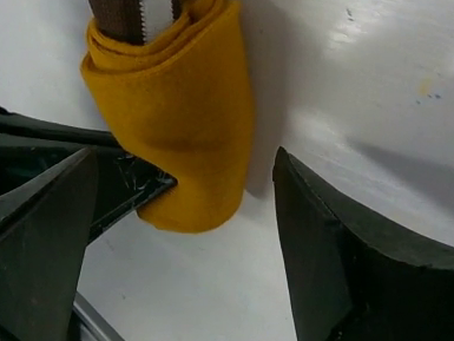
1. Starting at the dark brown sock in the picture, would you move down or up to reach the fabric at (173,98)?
down
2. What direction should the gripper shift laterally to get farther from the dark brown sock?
right
